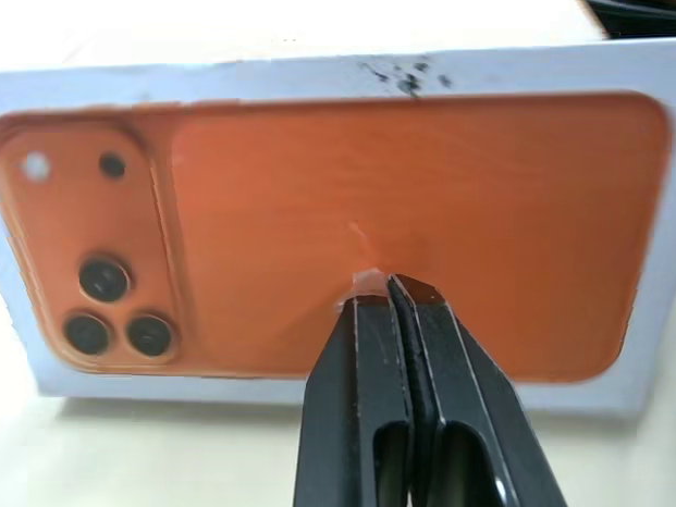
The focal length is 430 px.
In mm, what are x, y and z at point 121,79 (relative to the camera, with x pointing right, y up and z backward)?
(-53, 43, -104)

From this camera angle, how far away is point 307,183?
0.344 ft

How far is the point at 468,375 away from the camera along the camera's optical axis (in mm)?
63

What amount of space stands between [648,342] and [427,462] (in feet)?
0.311

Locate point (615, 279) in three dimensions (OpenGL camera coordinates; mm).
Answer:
(72, -7, -109)

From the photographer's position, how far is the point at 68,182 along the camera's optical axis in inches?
4.54

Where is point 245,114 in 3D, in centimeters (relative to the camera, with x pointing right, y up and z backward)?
(-2.2, 3.3, -10.3)

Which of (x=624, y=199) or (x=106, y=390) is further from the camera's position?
(x=106, y=390)

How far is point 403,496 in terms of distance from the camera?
0.201 feet

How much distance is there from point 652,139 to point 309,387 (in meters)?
0.095

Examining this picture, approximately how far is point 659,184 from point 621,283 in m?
0.026

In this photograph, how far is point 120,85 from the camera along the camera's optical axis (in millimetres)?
105

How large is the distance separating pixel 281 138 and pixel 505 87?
0.171 ft

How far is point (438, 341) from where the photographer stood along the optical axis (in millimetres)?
68

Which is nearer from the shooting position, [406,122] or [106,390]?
[406,122]

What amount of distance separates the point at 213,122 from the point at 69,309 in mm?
78

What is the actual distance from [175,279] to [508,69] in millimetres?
101

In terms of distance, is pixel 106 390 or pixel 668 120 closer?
pixel 668 120

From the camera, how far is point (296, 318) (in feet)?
0.391

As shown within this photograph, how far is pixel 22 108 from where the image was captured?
109 mm

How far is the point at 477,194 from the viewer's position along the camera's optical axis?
0.332 feet
